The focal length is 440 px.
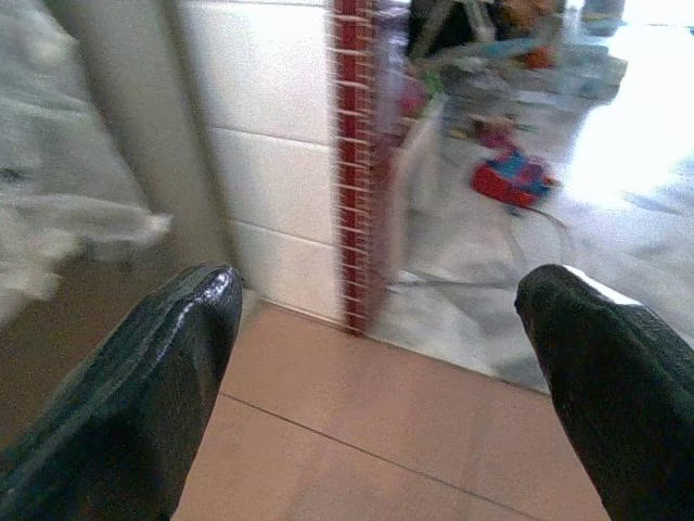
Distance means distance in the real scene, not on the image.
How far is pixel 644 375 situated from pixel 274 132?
0.860m

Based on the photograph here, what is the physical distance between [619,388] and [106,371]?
0.076 meters

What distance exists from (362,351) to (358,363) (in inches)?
1.43

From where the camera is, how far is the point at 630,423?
0.066 m

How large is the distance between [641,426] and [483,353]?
3.283 feet

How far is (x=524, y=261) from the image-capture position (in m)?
1.260

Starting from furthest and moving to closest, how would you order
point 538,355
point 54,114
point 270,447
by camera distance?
point 270,447 → point 54,114 → point 538,355

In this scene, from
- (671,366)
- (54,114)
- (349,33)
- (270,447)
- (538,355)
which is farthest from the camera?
(270,447)

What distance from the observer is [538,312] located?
0.093m

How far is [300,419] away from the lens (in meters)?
0.923

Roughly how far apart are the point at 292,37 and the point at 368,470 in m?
0.801

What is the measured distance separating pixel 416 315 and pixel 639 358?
3.474ft

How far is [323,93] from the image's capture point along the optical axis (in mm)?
773

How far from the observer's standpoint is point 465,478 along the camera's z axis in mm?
825

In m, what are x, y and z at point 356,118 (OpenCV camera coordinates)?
(0.018, -0.236, 0.766)

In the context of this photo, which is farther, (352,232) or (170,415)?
(352,232)

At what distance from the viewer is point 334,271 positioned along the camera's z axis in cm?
100.5

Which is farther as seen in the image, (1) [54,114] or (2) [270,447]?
(2) [270,447]

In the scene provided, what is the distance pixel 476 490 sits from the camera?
809mm

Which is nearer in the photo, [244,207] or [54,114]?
[54,114]

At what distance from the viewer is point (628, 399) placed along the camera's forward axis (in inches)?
2.60

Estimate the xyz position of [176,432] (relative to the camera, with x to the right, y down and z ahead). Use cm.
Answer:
(-2.6, 2.8, 6.9)

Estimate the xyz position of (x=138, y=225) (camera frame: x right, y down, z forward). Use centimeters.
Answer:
(-31.4, -4.4, 66.7)
